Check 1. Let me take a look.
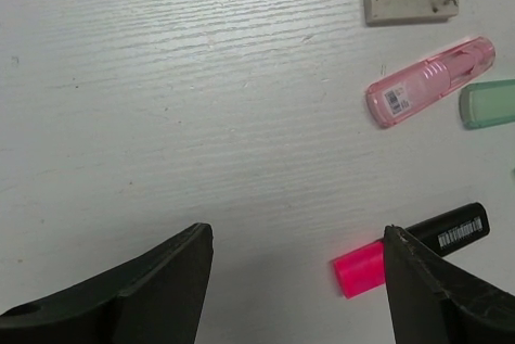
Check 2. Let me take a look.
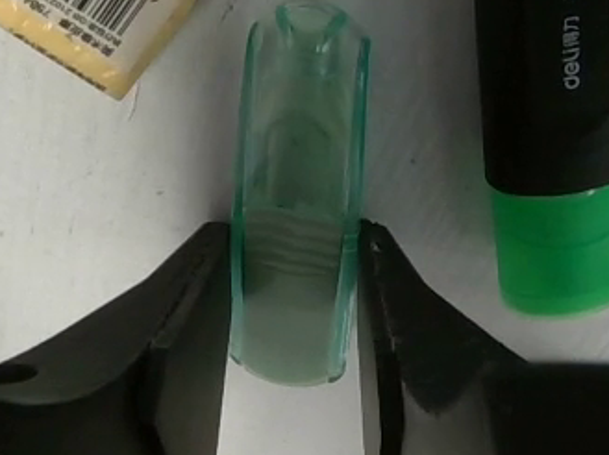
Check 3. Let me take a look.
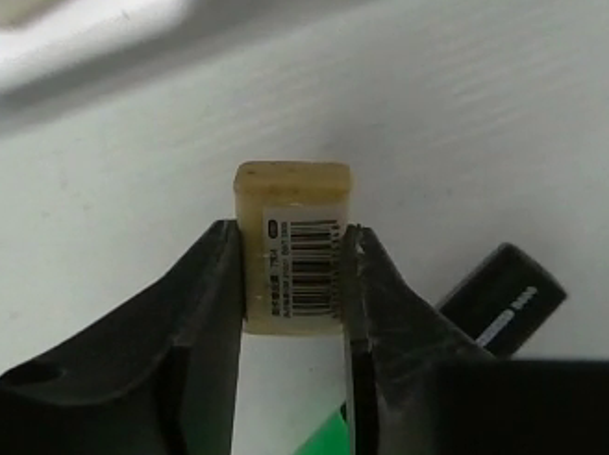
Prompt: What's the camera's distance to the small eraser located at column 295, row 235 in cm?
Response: 13.3 centimetres

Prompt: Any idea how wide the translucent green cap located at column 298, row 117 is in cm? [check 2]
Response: 2.3 centimetres

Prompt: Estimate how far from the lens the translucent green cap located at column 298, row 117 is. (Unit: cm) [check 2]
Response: 12.6 centimetres

